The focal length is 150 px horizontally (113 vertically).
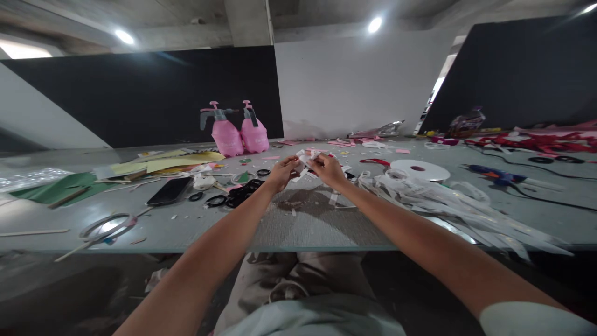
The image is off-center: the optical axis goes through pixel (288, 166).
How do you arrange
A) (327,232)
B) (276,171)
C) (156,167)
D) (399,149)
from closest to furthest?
(327,232)
(276,171)
(156,167)
(399,149)

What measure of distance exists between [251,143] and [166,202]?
1.474ft

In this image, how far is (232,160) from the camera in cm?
69.7

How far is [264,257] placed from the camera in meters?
0.407

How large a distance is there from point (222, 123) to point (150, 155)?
0.520 m

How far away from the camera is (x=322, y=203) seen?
0.372 meters

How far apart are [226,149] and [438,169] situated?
81.0 centimetres

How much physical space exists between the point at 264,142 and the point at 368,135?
2.033ft

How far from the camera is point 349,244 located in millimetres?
267

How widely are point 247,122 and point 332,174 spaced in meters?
0.542

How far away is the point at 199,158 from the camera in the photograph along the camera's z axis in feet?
2.396

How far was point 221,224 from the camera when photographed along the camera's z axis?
26.3cm

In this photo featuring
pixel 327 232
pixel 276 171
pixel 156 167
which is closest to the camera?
pixel 327 232

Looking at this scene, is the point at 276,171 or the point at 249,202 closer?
the point at 249,202

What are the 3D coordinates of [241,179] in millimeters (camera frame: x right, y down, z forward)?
(-162, 61, 508)

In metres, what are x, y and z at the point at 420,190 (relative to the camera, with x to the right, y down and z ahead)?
(0.328, 0.079, 0.366)

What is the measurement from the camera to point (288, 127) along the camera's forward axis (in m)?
0.916

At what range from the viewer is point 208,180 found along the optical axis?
46.8cm

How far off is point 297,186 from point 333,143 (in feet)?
1.763

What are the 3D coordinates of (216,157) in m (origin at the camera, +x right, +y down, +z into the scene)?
(-0.356, -0.058, 0.728)

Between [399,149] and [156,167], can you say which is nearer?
[156,167]

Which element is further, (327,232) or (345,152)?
(345,152)

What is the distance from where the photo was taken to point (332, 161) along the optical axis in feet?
1.154
